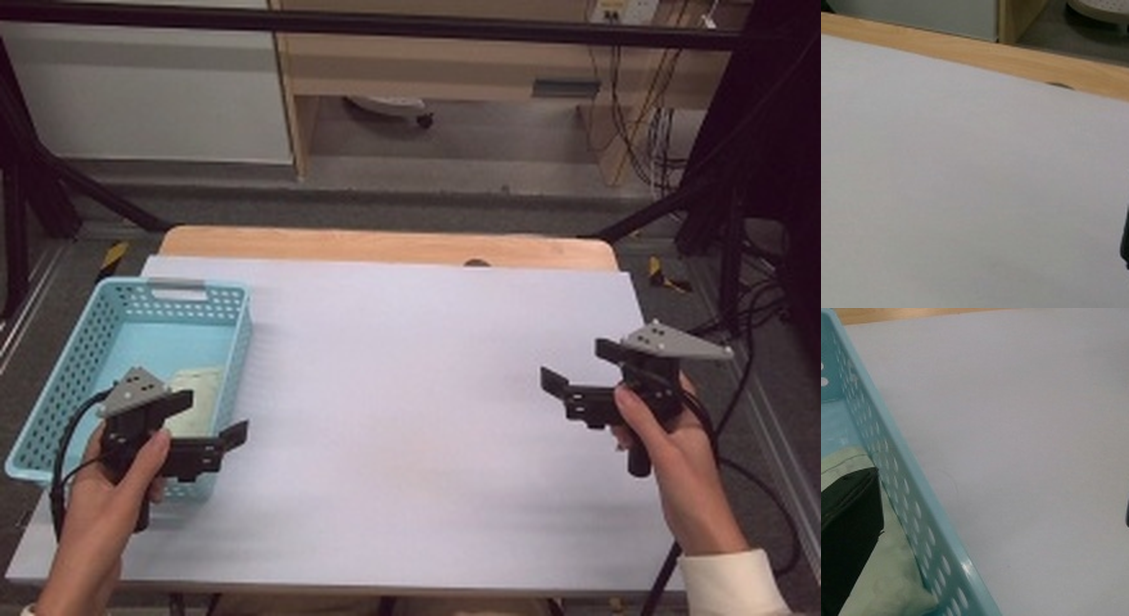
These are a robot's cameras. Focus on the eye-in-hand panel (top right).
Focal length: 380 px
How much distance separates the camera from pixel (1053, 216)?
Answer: Approx. 291 millimeters
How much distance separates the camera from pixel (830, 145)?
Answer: Approx. 354 millimeters
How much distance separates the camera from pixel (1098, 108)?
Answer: Approx. 384 millimeters
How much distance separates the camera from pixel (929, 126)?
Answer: Approx. 370 millimeters
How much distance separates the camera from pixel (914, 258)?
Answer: Approx. 264 millimeters
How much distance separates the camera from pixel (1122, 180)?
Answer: Approx. 317 millimeters
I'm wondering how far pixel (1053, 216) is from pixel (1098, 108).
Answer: Approx. 143 millimeters
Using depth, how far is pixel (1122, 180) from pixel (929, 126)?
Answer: Approx. 176 millimeters
